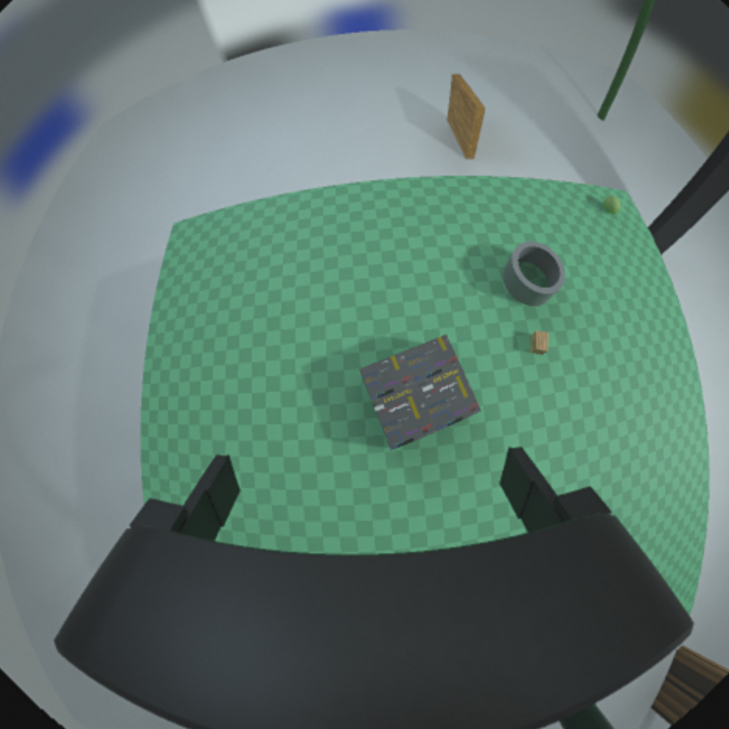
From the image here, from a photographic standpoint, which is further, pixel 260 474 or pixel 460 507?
pixel 260 474

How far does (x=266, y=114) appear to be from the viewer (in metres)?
1.795

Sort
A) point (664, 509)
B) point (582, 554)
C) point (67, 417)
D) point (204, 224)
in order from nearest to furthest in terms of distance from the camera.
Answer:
point (582, 554), point (664, 509), point (204, 224), point (67, 417)

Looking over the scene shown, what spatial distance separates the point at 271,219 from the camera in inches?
20.60

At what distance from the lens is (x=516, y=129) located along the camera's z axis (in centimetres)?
154.4

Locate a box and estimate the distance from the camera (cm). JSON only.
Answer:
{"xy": [420, 392], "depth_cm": 37.0}

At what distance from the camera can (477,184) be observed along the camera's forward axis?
50.5cm

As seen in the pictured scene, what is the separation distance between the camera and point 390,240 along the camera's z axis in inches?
19.20

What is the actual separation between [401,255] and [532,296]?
22.1 centimetres

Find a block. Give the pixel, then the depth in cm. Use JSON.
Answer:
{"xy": [540, 342], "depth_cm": 40.4}

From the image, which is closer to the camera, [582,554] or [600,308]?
[582,554]

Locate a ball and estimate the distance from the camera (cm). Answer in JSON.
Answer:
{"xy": [611, 204], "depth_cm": 43.9}

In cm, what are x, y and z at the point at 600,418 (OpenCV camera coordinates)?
(37.9, 9.6, 38.6)

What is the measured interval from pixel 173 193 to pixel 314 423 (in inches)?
87.39

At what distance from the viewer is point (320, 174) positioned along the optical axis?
1.534m

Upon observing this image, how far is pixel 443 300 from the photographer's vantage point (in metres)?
0.454

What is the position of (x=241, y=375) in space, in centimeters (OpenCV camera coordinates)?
(-19.3, 1.9, 45.5)

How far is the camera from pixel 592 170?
55.91 inches

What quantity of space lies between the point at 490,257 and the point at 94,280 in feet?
8.189

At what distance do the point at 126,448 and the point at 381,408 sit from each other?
1618 mm
